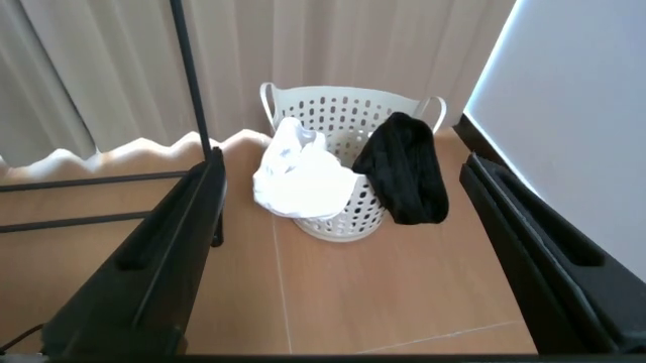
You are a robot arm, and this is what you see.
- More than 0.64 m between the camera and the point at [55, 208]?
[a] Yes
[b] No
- [a] Yes
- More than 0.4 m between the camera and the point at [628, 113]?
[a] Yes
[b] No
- [a] Yes
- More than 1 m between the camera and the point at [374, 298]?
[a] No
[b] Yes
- [a] No
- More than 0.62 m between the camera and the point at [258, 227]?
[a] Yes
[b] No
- [a] Yes
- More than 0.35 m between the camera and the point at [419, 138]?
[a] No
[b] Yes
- [b] Yes
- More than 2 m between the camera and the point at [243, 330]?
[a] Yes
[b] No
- [b] No
